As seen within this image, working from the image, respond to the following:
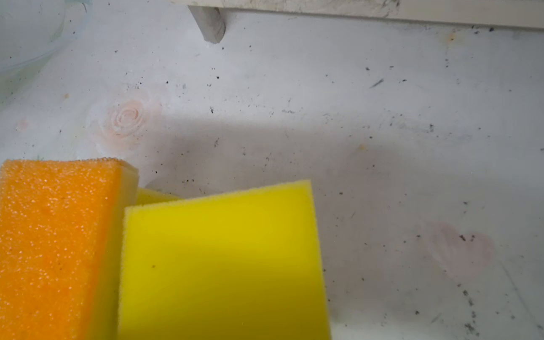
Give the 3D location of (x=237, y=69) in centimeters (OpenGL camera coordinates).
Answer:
(-3.4, 8.3, -26.2)

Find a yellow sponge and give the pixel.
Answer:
[222, 281]

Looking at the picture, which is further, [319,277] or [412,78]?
[412,78]

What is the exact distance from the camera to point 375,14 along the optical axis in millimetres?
193

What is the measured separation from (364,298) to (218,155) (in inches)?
5.81

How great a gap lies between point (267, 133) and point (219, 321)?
0.170 m

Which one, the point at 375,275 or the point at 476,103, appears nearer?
the point at 375,275

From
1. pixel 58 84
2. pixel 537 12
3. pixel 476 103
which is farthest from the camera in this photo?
pixel 58 84

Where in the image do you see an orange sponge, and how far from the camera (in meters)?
(34, 263), 0.113 meters

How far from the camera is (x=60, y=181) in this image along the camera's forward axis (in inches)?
4.89

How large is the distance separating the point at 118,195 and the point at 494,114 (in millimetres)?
245

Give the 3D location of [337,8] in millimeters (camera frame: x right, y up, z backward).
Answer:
(39, 94, -195)

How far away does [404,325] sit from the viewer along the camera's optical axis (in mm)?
185

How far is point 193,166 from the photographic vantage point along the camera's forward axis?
0.784 ft

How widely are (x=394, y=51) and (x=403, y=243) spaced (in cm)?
13.9

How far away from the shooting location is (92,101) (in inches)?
10.95

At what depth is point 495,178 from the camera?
0.677 feet

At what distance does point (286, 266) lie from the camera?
0.292ft

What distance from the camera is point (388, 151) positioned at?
0.221 metres
